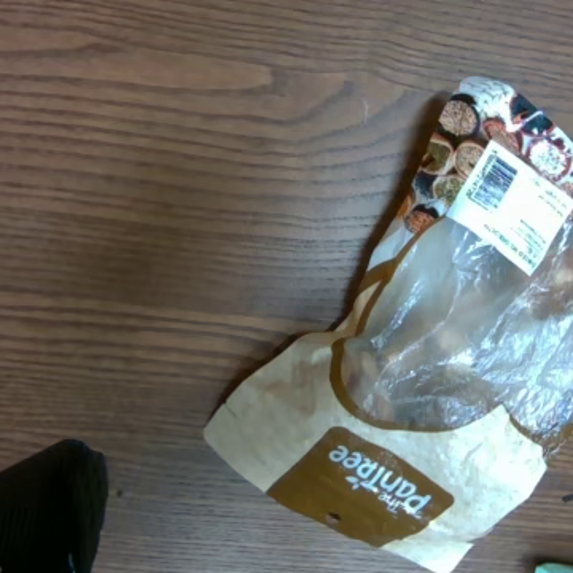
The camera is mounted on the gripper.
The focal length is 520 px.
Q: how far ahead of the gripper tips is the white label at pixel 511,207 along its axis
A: It's 139 millimeters.
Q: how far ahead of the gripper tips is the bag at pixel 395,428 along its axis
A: It's 102 millimeters.
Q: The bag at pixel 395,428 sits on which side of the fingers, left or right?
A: Pretty sure it's right.
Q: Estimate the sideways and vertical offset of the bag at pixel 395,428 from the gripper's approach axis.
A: The gripper should go 22 millimeters to the right and 79 millimeters down.
